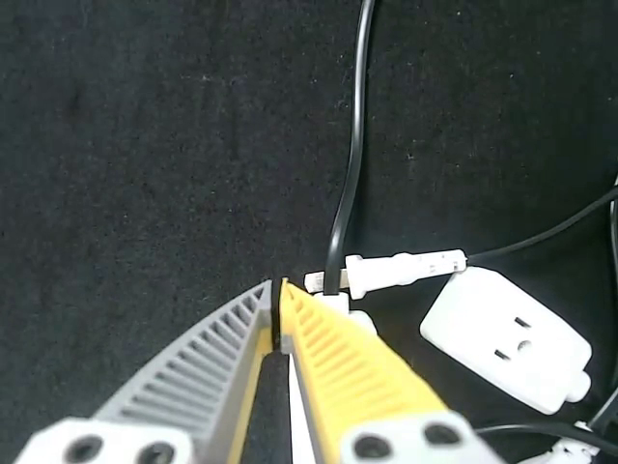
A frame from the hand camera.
Input: For someone opposite the camera, to bring the slim white plug closer to the white outlet socket, should I say move it to your left or right?
Output: left
Input: For someone facing the camera, would it be right to tell them the white outlet socket is on their left compared to the slim white plug?
Output: yes
